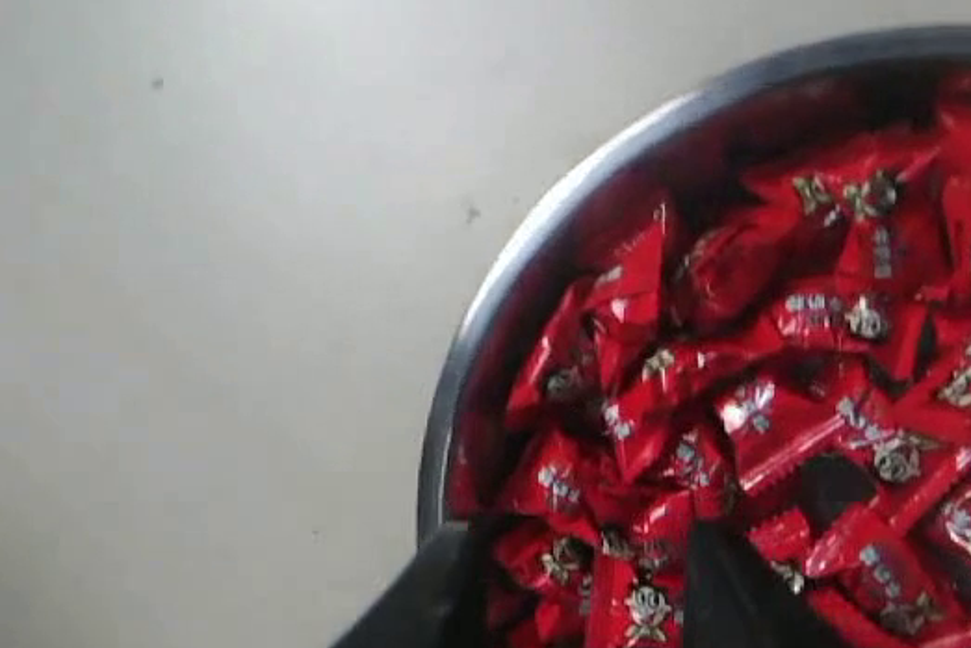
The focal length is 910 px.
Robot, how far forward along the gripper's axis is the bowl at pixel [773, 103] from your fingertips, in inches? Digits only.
4.6
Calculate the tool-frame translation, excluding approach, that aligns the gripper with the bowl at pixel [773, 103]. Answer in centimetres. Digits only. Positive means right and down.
4.4, -5.0
